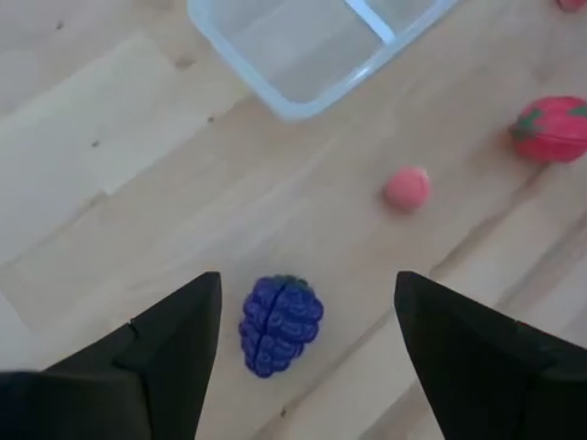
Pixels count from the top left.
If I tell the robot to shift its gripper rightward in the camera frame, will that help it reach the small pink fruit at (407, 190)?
yes
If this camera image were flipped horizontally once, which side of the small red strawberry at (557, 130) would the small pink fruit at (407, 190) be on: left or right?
right
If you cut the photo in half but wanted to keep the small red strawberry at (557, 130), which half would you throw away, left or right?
left
